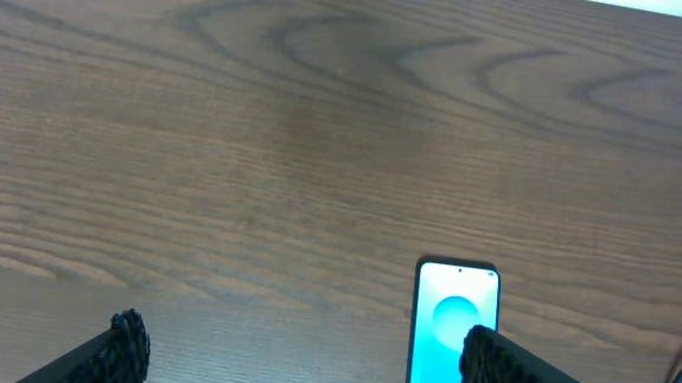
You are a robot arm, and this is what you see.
I'm aiming for the phone: left or right from here?
Answer:
right
What's the remaining forward stroke to the phone?
Answer:
roughly 20.7cm
